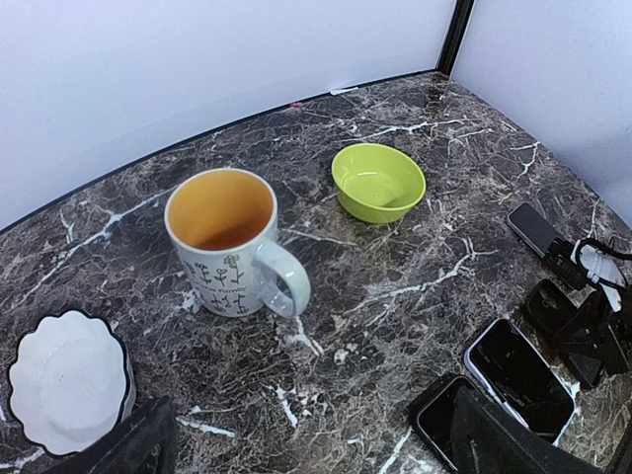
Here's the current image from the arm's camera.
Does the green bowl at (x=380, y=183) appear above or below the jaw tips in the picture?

The green bowl at (x=380, y=183) appears above the jaw tips in the picture.

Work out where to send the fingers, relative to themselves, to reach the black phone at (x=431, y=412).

In gripper coordinates, the offset from the fingertips to the black phone at (x=431, y=412) is 109 mm right, 166 mm down and 118 mm forward.

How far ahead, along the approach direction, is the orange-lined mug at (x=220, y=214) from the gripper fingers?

Depth-wise, along the approach, the orange-lined mug lies in front of the fingers by 222 mm.

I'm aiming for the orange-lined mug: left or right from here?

Relative to the gripper, the orange-lined mug is on the left.

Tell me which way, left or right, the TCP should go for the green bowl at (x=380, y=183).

The green bowl is positioned to the gripper's right.

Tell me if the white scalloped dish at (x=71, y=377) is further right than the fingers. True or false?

False.

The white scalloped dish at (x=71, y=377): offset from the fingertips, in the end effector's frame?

The fingertips will meet the white scalloped dish at (x=71, y=377) after a gripper-frame move of 234 mm left, 140 mm down and 115 mm forward.

